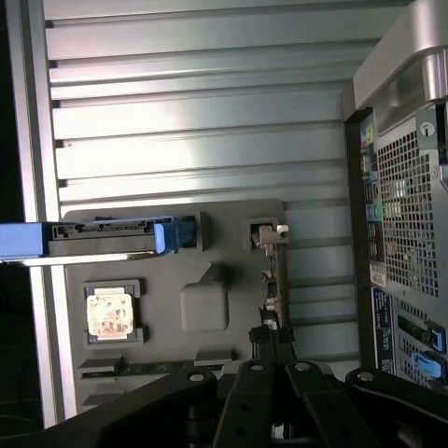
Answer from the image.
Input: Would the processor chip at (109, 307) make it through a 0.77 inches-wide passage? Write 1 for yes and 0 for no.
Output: 0
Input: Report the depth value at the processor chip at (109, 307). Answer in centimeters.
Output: 34.8 centimeters
